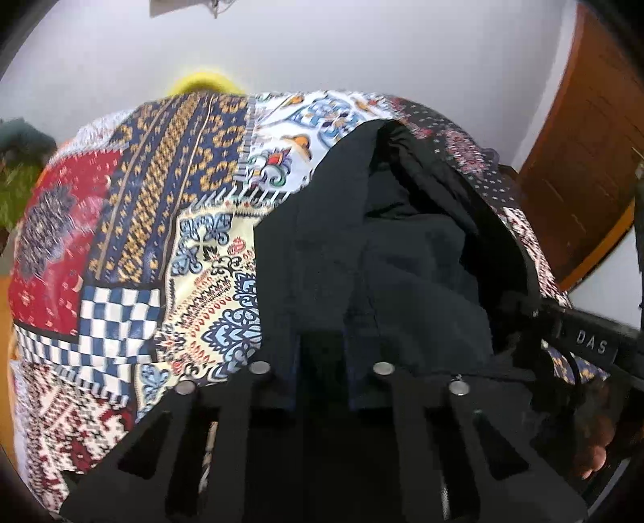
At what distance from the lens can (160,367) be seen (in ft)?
0.400

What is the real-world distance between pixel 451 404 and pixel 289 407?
0.161 ft

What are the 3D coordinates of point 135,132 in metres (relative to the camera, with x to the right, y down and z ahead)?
(-0.231, -0.158, 0.207)

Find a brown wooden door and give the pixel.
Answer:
(595, 161)

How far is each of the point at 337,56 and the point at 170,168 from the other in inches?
36.83

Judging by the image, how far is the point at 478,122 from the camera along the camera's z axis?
1.104 meters

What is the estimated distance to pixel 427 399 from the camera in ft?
0.206

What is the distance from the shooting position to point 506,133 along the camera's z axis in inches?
46.66

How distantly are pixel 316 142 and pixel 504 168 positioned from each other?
6.469 ft

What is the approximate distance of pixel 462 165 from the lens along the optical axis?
0.311m

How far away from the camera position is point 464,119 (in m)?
1.090

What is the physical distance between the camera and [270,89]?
81.9cm

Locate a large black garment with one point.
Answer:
[403,249]

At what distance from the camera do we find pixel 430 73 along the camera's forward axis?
845 mm

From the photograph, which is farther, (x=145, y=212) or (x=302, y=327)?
(x=145, y=212)

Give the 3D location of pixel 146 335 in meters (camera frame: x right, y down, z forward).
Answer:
(-0.128, 0.054, 0.139)

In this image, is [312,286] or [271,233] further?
[271,233]

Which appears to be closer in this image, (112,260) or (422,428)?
(422,428)

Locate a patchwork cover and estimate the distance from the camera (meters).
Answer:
(133, 225), 0.177 meters

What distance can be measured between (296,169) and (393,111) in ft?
0.663
